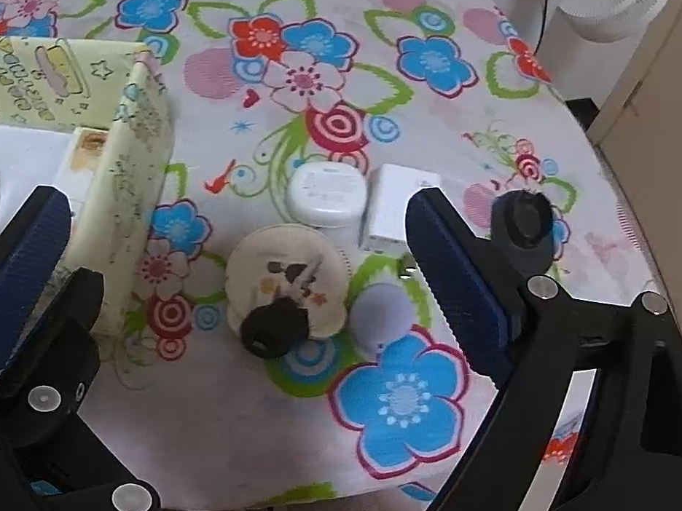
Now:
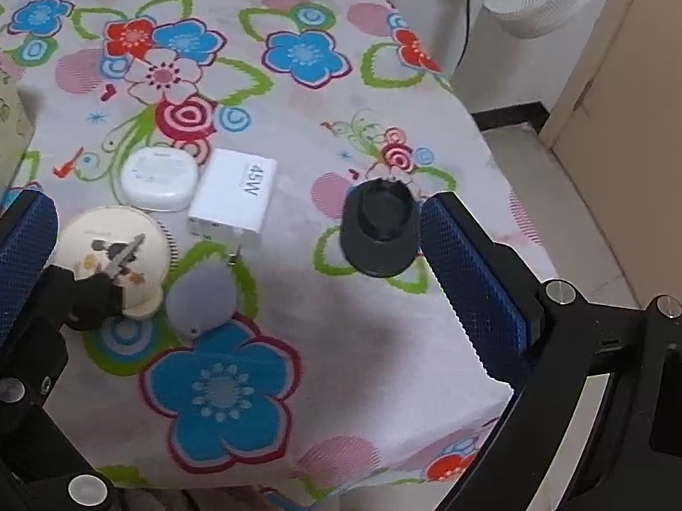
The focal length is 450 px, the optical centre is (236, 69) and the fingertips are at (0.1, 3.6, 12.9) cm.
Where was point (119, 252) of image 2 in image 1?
[299, 273]
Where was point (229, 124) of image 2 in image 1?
[380, 135]
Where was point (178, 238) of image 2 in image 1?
[350, 254]
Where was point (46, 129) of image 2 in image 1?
[186, 137]
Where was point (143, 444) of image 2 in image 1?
[333, 459]
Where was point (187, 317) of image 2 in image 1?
[372, 333]
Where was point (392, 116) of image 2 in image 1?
[519, 126]
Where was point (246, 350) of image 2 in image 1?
[423, 359]
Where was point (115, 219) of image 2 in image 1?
[288, 239]
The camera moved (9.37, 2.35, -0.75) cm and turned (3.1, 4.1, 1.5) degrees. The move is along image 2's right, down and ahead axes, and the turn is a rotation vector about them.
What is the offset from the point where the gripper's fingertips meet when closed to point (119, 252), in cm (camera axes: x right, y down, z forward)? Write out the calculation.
Same point in image 1: (299, 273)
Lens distortion: too large to triangulate
Estimated depth ≈ 25.0 cm
Right of the camera ≈ -7.1 cm
Down from the camera ≈ 11.1 cm
From the fingertips = (right, down, depth) − fingertips = (-7.1, 11.1, 25.0) − (0.1, 3.6, 12.9) = (-7.2, 7.5, 12.1) cm
Between the fingers? no
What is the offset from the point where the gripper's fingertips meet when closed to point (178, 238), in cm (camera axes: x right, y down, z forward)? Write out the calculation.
Same point in image 1: (350, 254)
Lens distortion: too large to triangulate
Estimated depth ≈ 27.0 cm
Right of the camera ≈ -3.7 cm
Down from the camera ≈ 10.8 cm
From the fingertips = (right, down, depth) − fingertips = (-3.7, 10.8, 27.0) − (0.1, 3.6, 12.9) = (-3.8, 7.2, 14.1) cm
Between the fingers? no
